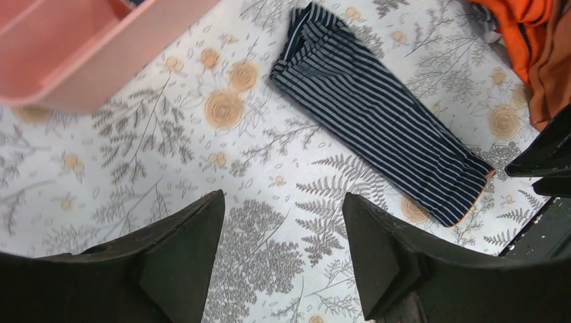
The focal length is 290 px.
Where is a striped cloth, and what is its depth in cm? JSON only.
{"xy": [328, 72], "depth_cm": 31.1}
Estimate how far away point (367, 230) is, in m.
0.108
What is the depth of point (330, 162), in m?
0.314
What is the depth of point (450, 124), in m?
0.333
